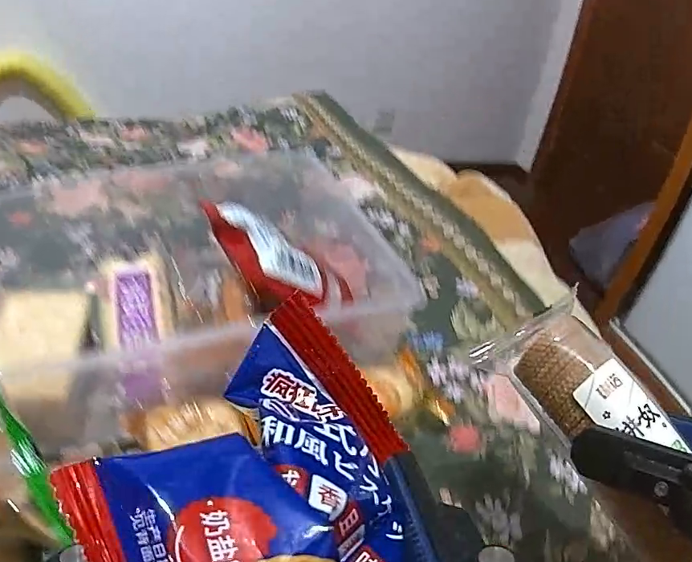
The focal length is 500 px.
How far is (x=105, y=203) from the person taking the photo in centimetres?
29.1

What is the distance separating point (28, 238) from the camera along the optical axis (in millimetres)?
279

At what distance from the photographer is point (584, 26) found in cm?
178.0

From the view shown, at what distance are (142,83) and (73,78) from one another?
0.206 meters

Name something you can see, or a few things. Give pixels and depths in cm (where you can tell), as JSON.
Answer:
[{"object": "clear plastic box", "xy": [97, 270]}, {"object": "red packet", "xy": [282, 258], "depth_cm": 25.9}]

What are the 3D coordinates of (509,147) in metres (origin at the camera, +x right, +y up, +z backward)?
(0.796, 0.656, -2.248)

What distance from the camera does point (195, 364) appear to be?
20.5 cm

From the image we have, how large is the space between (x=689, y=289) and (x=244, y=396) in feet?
4.414

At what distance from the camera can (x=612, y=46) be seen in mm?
1693

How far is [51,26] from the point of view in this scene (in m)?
1.023

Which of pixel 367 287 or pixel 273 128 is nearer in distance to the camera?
pixel 367 287

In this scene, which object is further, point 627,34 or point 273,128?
point 627,34

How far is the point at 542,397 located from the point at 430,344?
150mm

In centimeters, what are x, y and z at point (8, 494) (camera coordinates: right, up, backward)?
(-11.7, -7.2, -13.0)

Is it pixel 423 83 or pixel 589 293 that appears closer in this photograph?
pixel 589 293

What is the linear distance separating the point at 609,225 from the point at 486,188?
137.1cm

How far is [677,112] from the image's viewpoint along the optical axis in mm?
1516

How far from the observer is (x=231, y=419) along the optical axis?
21.2cm
